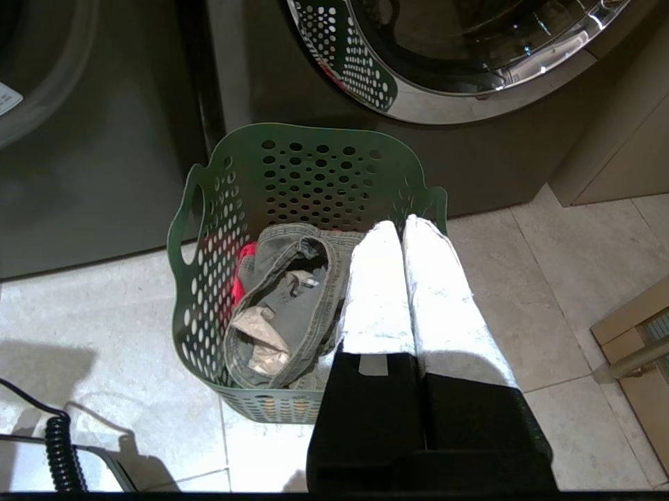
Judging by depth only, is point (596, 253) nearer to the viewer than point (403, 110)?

no

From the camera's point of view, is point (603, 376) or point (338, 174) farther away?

point (603, 376)

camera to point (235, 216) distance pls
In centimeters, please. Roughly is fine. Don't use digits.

seventy-two centimetres

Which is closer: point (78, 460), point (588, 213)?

point (78, 460)

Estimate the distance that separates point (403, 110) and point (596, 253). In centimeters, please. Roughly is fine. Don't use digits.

sixty-two centimetres

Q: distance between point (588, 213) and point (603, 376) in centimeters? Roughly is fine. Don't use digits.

thirty-nine centimetres

